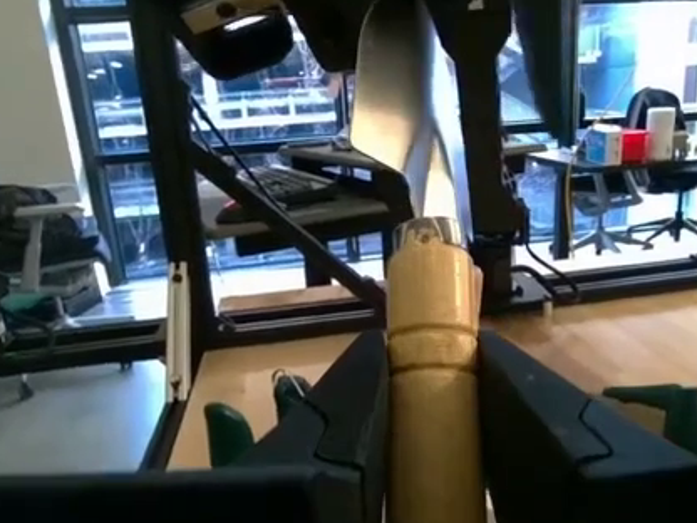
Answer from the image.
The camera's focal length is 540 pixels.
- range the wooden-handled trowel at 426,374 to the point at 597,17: 414.9cm
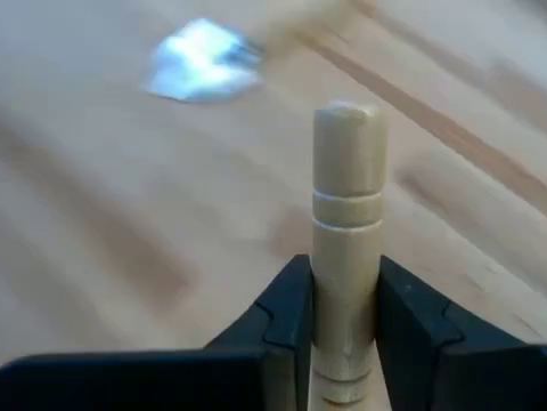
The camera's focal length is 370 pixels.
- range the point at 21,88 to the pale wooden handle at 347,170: 32.6cm
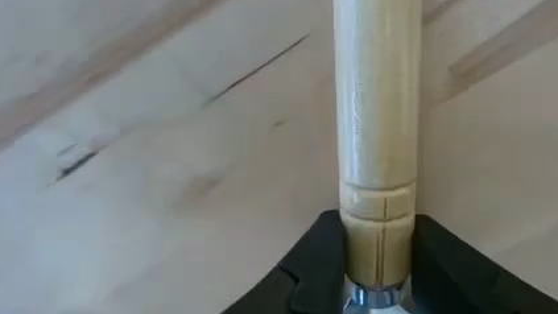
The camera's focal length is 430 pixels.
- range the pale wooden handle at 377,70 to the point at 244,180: 3.2cm
